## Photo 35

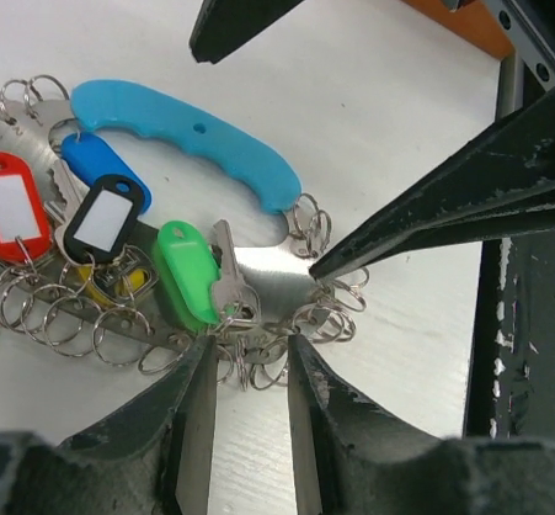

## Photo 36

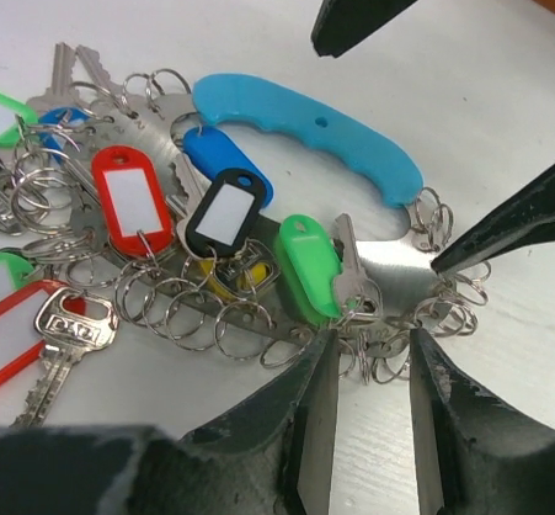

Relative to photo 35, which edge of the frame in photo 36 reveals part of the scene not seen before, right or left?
left
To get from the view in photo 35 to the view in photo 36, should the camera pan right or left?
left
